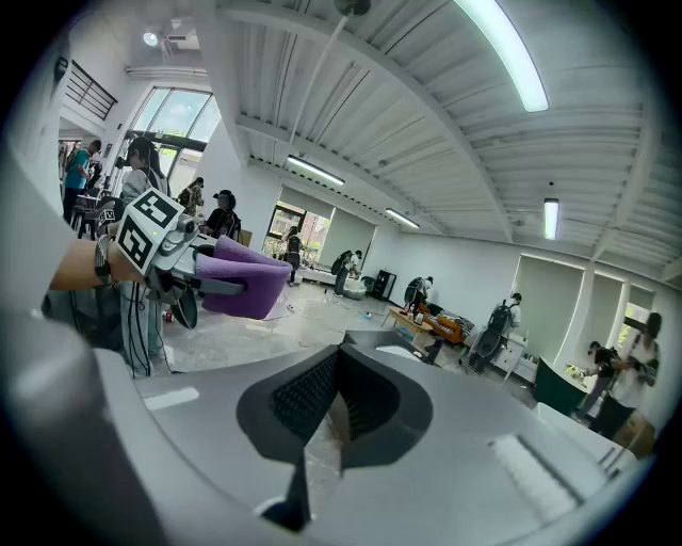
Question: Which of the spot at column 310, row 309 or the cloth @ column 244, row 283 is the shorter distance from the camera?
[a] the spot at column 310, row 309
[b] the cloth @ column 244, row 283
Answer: b

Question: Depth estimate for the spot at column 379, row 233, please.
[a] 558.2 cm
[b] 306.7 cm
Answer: a

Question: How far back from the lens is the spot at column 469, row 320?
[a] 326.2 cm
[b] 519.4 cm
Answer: a

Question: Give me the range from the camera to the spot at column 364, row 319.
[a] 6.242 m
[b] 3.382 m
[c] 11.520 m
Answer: b

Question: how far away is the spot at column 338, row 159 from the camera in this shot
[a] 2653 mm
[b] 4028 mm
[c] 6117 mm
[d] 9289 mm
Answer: a

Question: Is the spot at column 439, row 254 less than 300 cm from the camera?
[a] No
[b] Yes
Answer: a

